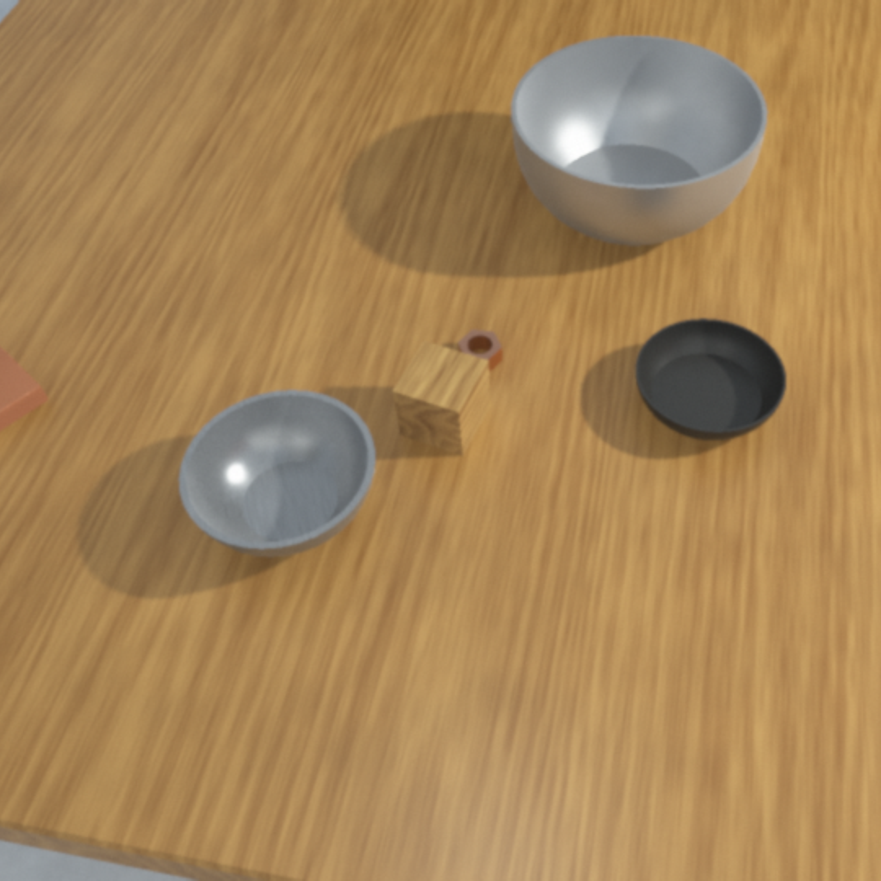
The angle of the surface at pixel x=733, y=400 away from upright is 90°.
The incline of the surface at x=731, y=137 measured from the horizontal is 67°.
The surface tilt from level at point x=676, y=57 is 88°.
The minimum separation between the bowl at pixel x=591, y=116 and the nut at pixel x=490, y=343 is 0.07 m.
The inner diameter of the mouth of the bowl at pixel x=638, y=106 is 0.13 m.
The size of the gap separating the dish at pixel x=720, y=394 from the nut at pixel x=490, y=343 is 0.07 m.
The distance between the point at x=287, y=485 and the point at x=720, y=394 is 0.21 m.
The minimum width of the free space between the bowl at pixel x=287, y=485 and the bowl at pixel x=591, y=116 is 0.16 m.
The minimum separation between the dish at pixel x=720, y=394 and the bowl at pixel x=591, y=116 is 0.05 m.
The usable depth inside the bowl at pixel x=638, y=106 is 0.06 m.
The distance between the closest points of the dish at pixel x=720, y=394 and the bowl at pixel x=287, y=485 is 0.13 m.
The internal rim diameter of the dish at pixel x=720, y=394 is 0.07 m.
